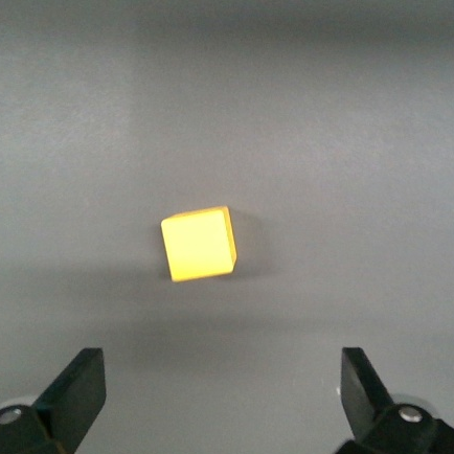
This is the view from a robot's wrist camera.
**Determine the physical width of the block. Tell me briefly.**
The block: about 5 cm.

